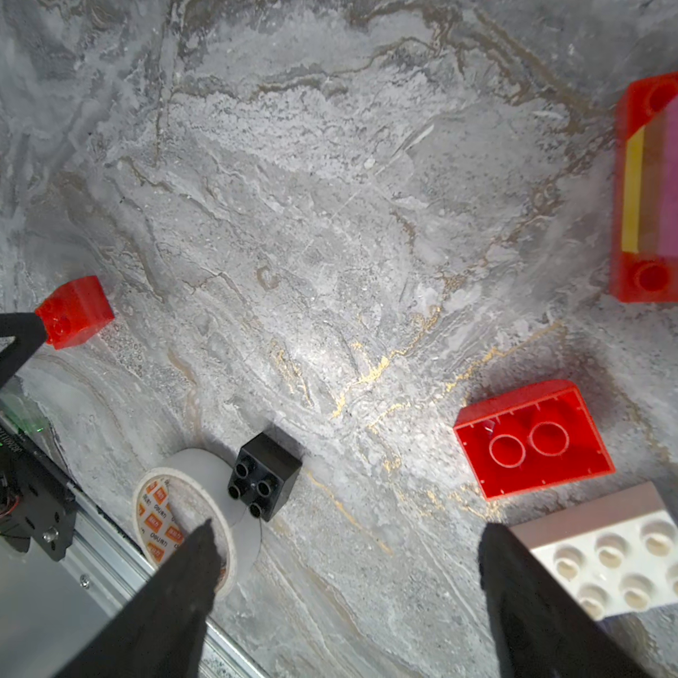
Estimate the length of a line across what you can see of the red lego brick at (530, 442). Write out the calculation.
Actual size ≈ 4.7 cm
Edges: (470, 463), (593, 421)
Apparent size = √((593 − 470)² + (463 − 421)²) = 130 px
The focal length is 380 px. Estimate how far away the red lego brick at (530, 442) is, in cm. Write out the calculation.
Depth = focal length × actual size / apparent size = 380 × 4.7 / 130 = 13.7 cm
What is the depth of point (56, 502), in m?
0.32
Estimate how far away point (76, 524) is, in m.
0.34
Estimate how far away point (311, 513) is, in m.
0.22
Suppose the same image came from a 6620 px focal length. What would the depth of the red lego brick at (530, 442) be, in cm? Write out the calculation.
Depth = focal length × actual size / apparent size = 6620 × 4.7 / 130 = 239.3 cm
